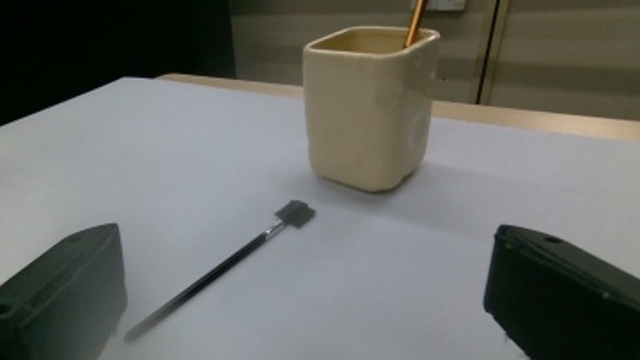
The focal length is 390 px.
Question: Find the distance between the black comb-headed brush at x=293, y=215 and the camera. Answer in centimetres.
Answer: Somewhere near 30.0 centimetres.

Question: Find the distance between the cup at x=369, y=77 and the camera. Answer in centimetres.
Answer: Somewhere near 25.5 centimetres.

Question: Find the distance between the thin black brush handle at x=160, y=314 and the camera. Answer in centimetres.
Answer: Somewhere near 23.5 centimetres.

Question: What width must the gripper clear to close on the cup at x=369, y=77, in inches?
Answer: The cup at x=369, y=77: about 3.7 inches.

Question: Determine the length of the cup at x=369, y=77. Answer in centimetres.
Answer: I'd put the cup at x=369, y=77 at 13.8 centimetres.

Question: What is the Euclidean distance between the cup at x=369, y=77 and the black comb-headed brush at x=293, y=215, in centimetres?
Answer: ~11.3 centimetres

